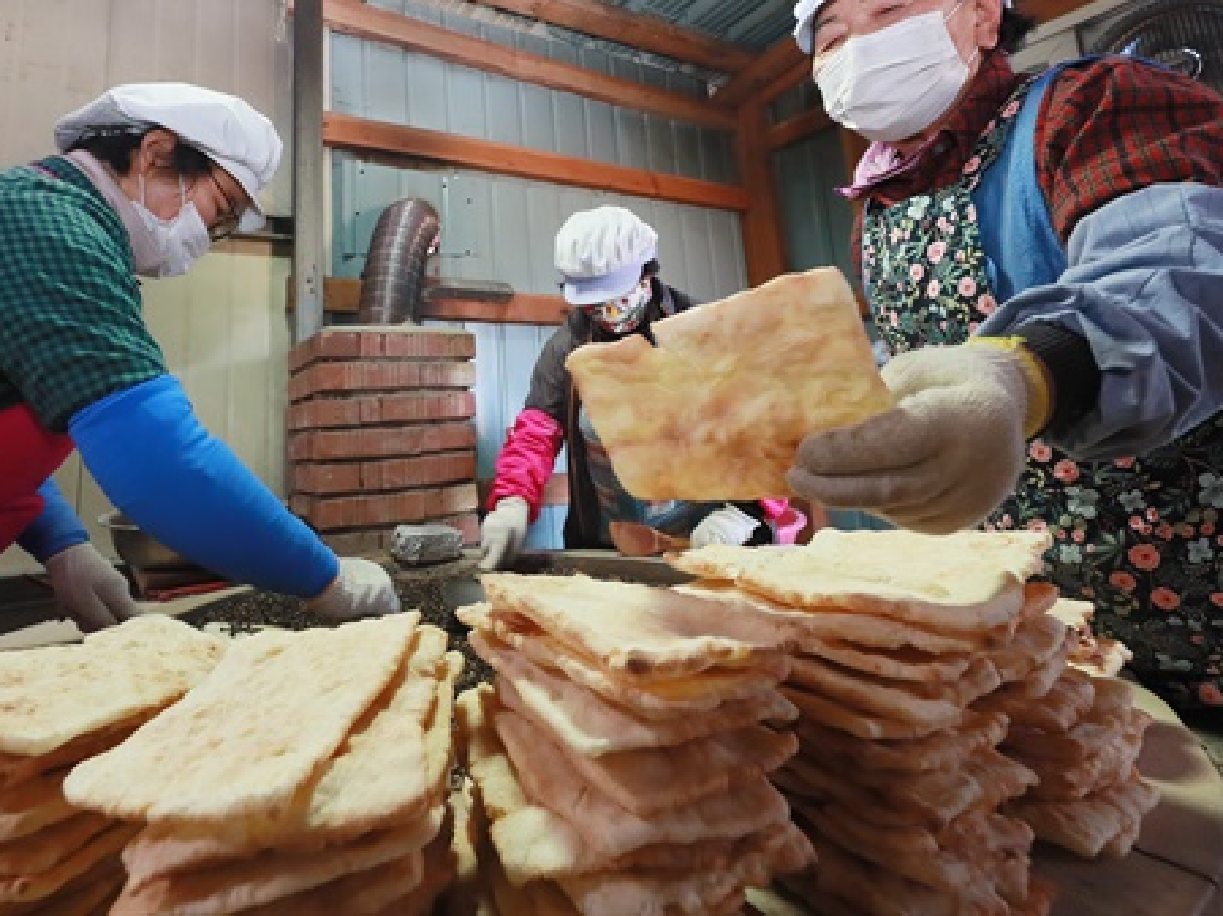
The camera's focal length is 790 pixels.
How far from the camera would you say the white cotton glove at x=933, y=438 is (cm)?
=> 55.2 centimeters
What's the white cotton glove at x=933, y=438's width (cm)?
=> 13.1 centimeters
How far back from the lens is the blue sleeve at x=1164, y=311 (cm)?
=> 60.8 centimeters
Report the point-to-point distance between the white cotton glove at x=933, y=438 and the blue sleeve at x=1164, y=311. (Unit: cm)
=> 22.9 centimeters
